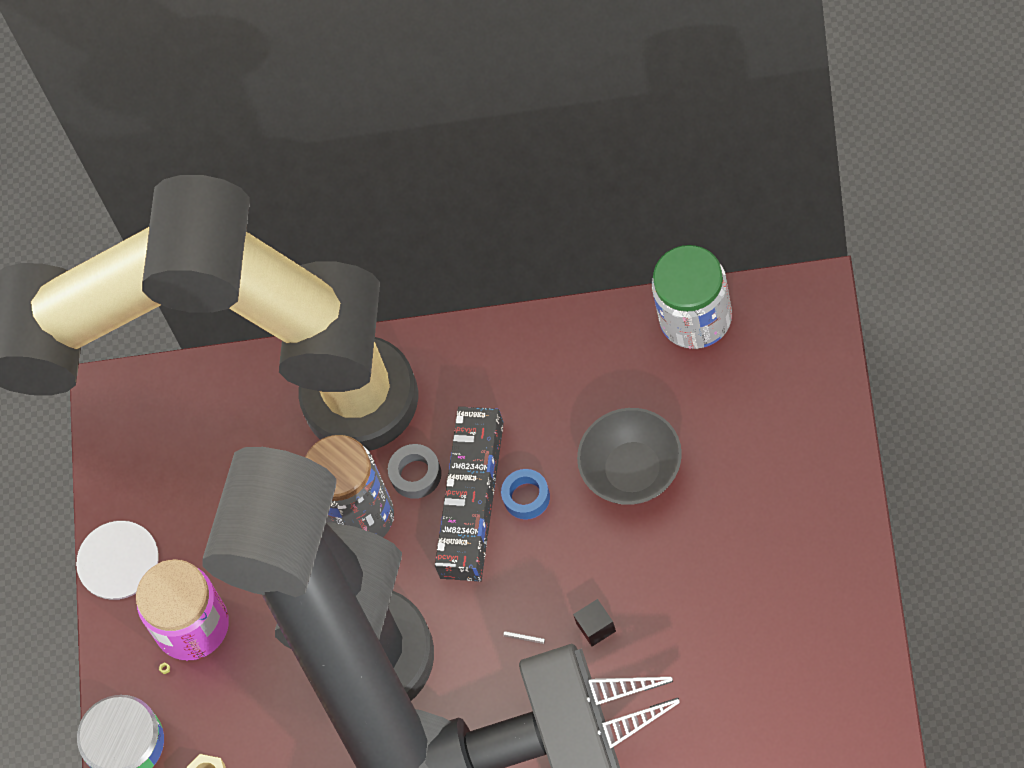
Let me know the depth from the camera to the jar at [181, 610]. About 3.35 m.
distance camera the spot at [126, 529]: The spot at [126, 529] sits about 3.50 m away.
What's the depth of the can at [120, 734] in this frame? Looks like 3.37 m.
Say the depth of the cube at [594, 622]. The cube at [594, 622] sits about 3.35 m away.
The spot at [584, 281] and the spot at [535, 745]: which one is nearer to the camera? Closer: the spot at [535, 745]
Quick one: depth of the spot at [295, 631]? That's 3.13 m.
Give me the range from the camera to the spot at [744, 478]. Looks like 3.43 m.
